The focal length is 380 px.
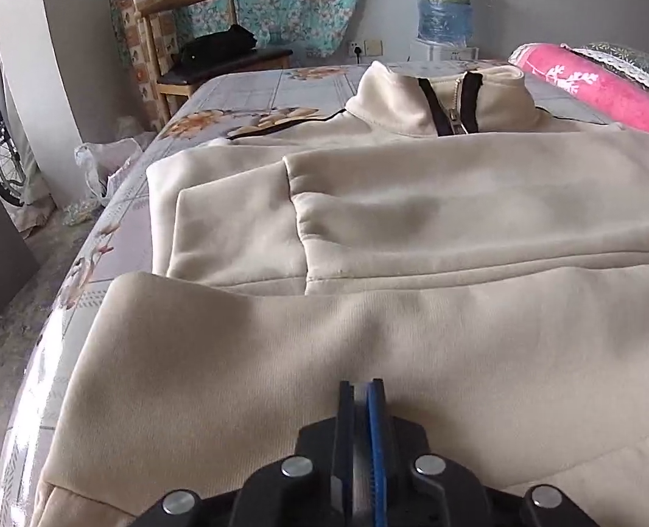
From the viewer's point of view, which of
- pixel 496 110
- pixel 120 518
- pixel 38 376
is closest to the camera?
pixel 120 518

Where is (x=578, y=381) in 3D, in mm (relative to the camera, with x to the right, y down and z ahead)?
(89, 40, 105)

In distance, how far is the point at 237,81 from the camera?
54.1 cm

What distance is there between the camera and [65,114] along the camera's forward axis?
1.121 m

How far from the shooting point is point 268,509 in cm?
5.8

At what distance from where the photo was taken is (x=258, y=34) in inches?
59.46

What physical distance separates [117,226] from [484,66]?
1.966 feet

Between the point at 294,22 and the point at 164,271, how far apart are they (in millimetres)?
1758

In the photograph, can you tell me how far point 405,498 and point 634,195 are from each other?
0.892ft

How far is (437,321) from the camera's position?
127mm

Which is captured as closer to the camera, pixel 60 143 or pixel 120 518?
pixel 120 518

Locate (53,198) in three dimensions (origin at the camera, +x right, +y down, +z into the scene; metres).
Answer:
(-1.211, -0.322, 1.334)

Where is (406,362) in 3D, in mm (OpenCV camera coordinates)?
(27, 33, 119)

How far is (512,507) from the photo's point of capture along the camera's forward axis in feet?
0.188

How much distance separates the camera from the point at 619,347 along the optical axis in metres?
0.109

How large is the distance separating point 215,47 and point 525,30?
1.586 m

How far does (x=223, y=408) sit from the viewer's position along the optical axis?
0.109 metres

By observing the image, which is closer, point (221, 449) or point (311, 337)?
point (221, 449)

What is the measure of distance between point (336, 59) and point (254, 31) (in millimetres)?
422

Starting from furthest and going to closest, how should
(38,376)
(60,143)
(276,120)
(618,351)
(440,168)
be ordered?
(60,143) → (276,120) → (440,168) → (38,376) → (618,351)

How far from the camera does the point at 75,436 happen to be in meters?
0.092

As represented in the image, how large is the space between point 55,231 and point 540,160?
5.220ft

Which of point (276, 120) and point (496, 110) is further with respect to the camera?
point (276, 120)
